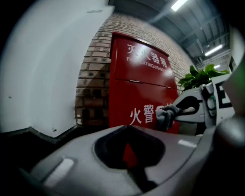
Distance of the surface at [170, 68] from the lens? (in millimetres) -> 254 millimetres.
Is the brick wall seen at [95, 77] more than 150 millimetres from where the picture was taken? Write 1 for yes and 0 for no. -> 1
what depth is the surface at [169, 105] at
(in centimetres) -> 13.1 centimetres.
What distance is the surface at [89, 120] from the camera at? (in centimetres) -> 29.1 centimetres.
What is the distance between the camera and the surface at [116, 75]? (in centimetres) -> 16.0 centimetres.
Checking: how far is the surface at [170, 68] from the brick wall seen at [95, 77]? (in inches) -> 17.5 inches.
